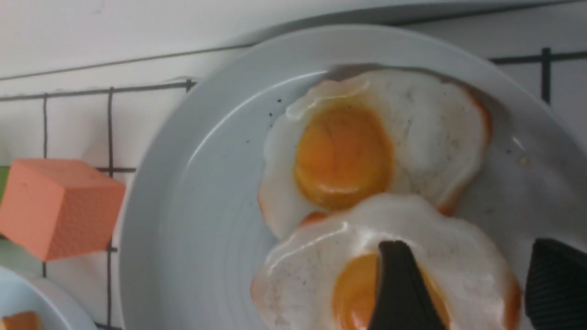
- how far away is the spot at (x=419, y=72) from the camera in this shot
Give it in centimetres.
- 14.4cm
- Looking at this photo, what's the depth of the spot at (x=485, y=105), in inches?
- 5.5in
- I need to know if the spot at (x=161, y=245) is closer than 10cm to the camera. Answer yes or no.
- No
